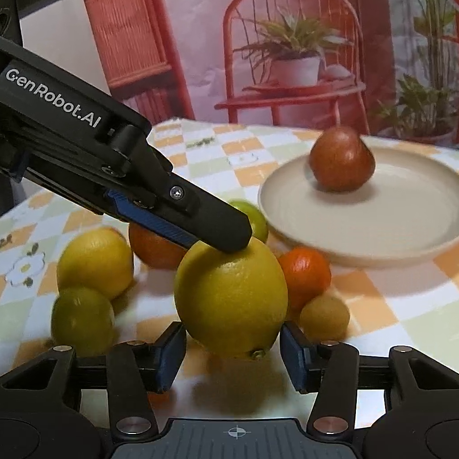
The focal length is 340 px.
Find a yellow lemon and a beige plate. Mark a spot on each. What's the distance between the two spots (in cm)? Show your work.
Yellow lemon: at (231, 300), depth ≈ 12.4 cm
Beige plate: at (416, 207), depth ≈ 26.7 cm
Gap in the image plane ≈ 17.4 cm
Depth gap = 26.7 - 12.4 = 14.3 cm
Total distance = sqrt(gap in the image plane^2 + depth gap^2) = sqrt(17.4^2 + 14.3^2) = 22.5 cm
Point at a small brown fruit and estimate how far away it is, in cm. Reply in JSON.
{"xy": [341, 162], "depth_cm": 27.9}
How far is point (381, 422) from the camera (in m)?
0.054
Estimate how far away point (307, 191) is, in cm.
32.2
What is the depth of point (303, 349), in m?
0.105
